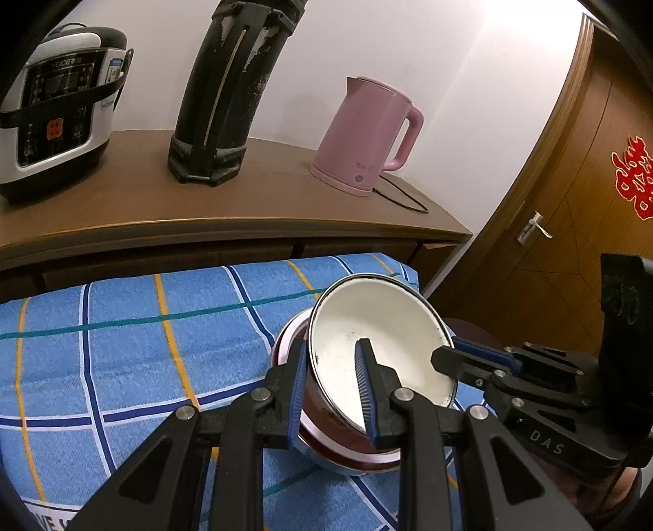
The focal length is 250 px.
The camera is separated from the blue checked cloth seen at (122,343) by 0.143 metres.
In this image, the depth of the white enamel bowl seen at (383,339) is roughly 0.185 metres.
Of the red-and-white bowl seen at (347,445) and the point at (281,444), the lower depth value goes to the point at (281,444).
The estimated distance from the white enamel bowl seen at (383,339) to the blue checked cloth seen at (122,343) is 0.209 metres.
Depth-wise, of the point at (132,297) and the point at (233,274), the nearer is the point at (132,297).
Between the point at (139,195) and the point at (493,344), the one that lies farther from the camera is the point at (493,344).
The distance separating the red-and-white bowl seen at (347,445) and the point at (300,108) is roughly 0.711 metres.
